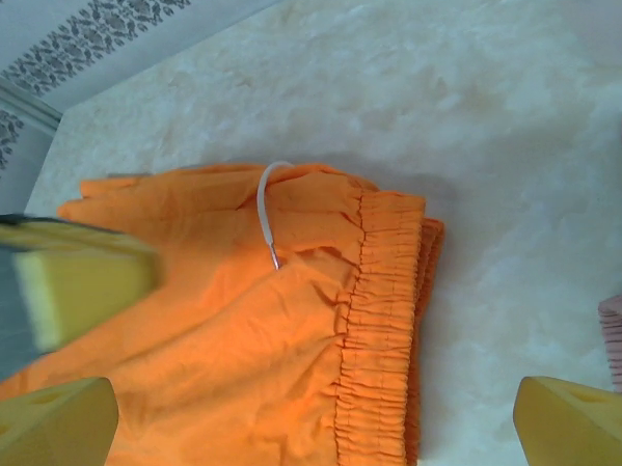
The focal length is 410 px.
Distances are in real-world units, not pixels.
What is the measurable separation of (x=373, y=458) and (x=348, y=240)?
125 mm

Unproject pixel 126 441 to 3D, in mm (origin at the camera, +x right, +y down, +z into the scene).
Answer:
(-139, 156, 300)

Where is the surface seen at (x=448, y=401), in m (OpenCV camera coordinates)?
(0.079, 0.097, 0.232)

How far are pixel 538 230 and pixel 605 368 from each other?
0.081m

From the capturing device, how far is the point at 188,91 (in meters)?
0.544

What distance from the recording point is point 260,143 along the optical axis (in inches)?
16.40

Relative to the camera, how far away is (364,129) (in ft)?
1.133

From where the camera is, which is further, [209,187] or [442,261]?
[209,187]

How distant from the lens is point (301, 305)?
0.852 ft

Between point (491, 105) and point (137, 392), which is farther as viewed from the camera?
point (137, 392)

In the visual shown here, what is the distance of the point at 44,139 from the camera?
2.709 feet

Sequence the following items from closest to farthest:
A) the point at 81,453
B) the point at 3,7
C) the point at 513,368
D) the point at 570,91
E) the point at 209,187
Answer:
the point at 81,453
the point at 513,368
the point at 570,91
the point at 209,187
the point at 3,7

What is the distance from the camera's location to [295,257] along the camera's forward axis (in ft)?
0.918

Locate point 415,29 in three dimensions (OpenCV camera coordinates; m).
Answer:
(0.091, -0.176, 0.356)

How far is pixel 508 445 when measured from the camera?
0.681 ft

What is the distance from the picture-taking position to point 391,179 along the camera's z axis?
311mm

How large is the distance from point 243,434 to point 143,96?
538 mm

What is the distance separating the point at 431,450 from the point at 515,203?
0.156 meters

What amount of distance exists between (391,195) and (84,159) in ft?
1.913

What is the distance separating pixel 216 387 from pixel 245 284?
76 mm

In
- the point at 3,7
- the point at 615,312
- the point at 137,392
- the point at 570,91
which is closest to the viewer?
the point at 615,312

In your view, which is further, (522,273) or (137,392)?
(137,392)

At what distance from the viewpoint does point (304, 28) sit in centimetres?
44.9
